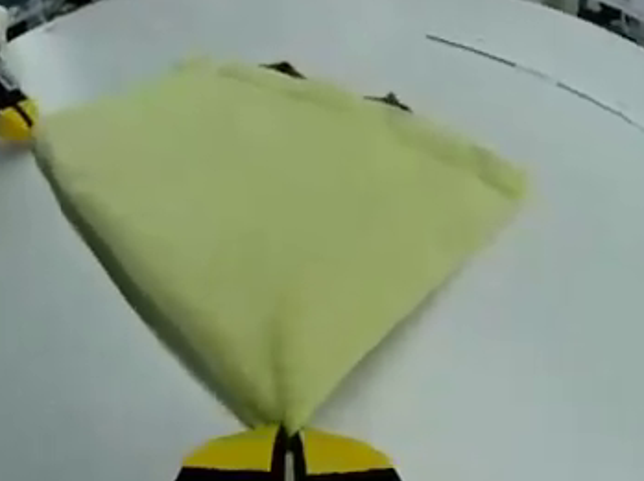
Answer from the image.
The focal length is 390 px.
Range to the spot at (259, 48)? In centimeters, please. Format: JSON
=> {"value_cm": 42}
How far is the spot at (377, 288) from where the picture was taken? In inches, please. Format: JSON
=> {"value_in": 7}
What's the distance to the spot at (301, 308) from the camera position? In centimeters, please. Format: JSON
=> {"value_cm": 16}
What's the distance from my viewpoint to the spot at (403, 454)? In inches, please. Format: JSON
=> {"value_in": 5}
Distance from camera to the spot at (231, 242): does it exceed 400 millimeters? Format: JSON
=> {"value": false}
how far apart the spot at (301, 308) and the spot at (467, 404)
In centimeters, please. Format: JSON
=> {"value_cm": 8}
